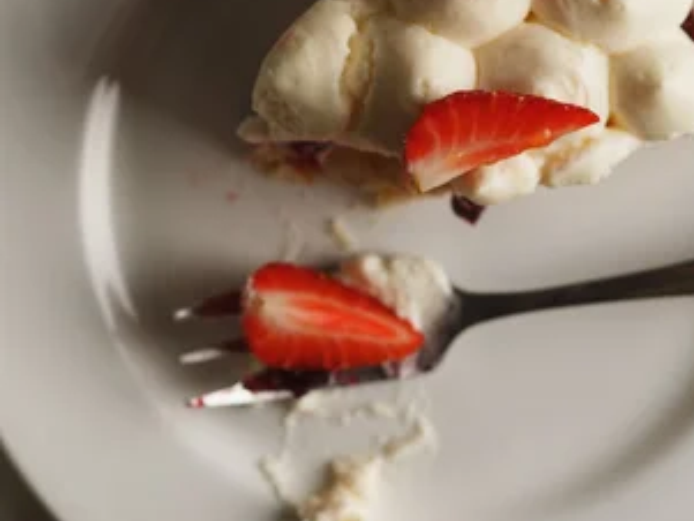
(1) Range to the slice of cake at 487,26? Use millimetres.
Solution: 500
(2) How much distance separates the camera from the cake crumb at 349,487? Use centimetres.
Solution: 52.8
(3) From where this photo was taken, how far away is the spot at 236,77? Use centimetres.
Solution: 53.3
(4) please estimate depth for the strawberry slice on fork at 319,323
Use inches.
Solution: 20.6
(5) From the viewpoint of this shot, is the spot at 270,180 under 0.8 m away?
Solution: yes
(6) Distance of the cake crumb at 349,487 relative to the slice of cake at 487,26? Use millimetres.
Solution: 109
